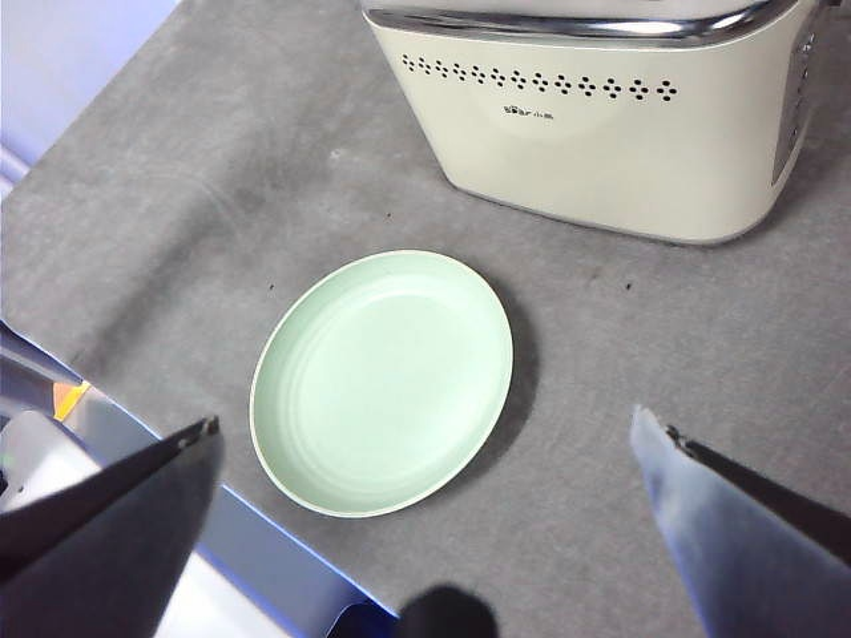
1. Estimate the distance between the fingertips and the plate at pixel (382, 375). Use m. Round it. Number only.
0.31
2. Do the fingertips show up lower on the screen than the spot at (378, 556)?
no
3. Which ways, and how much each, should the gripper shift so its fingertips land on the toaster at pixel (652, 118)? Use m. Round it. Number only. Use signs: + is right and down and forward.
[+0.11, -0.06, +0.21]
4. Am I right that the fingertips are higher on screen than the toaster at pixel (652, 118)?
no
